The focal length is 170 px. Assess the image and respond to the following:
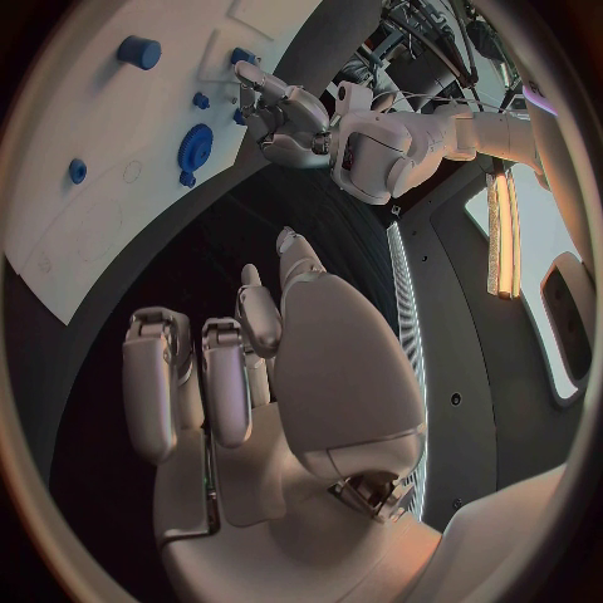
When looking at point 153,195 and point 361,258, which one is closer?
point 153,195

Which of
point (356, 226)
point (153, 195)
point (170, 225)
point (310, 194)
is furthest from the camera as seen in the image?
point (356, 226)

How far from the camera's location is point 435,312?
1370mm

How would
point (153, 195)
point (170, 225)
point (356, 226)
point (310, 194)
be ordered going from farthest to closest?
point (356, 226)
point (310, 194)
point (170, 225)
point (153, 195)

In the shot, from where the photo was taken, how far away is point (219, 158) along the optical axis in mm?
269

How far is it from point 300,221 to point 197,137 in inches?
35.74

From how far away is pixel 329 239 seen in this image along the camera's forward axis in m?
1.235

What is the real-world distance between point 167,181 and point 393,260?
261.9cm

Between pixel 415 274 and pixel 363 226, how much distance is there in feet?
2.660

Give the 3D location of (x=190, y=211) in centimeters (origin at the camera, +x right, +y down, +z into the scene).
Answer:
(-23.9, -16.2, 31.7)

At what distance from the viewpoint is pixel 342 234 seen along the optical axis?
4.674ft

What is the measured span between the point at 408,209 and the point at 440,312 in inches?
72.03

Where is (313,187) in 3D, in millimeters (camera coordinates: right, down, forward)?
(147, -798, 1355)

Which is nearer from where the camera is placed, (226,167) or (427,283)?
(226,167)

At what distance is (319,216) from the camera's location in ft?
4.072

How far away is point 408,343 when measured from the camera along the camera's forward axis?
4.754 feet

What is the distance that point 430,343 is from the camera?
50.24 inches

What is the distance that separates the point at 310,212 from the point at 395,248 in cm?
183.8

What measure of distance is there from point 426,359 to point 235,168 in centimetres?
173.2

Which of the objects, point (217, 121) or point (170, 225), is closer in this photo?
point (217, 121)

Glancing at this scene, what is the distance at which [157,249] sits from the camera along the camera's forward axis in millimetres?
266

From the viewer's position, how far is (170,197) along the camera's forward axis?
20.6cm

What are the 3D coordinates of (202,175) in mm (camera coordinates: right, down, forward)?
(-175, -189, 255)
